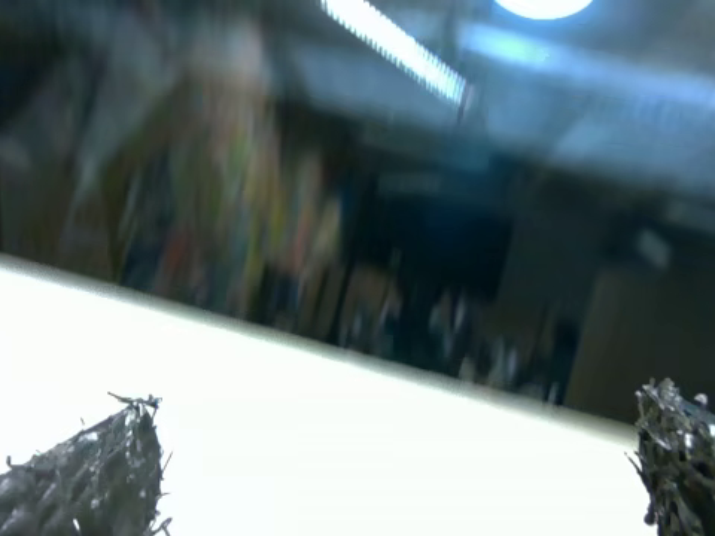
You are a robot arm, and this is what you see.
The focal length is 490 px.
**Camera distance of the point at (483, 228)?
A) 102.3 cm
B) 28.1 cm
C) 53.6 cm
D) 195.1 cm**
A

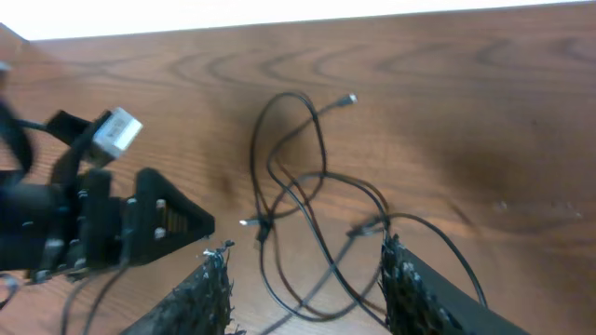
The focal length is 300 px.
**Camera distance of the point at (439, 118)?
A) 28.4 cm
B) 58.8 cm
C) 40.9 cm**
C

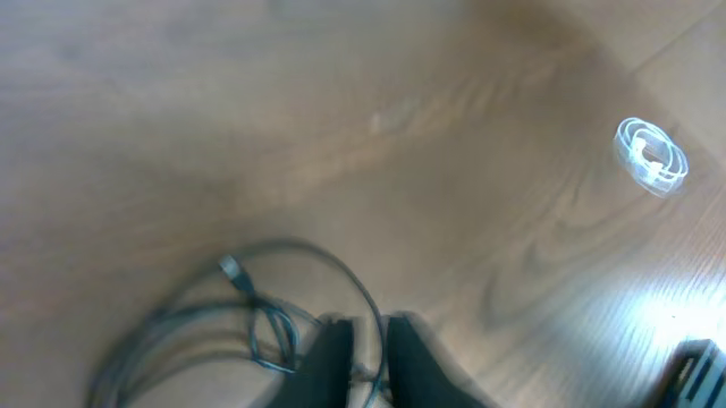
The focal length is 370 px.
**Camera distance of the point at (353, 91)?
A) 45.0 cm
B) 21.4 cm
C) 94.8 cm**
A

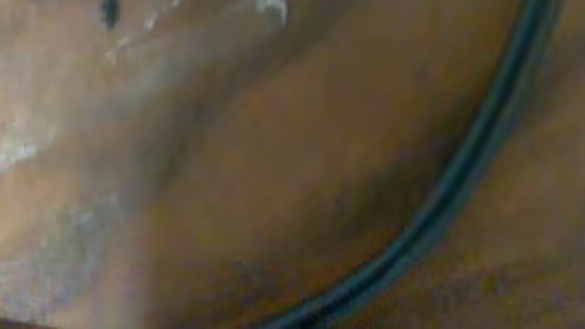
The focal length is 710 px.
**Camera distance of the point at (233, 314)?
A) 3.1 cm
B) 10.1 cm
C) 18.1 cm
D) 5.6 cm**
B

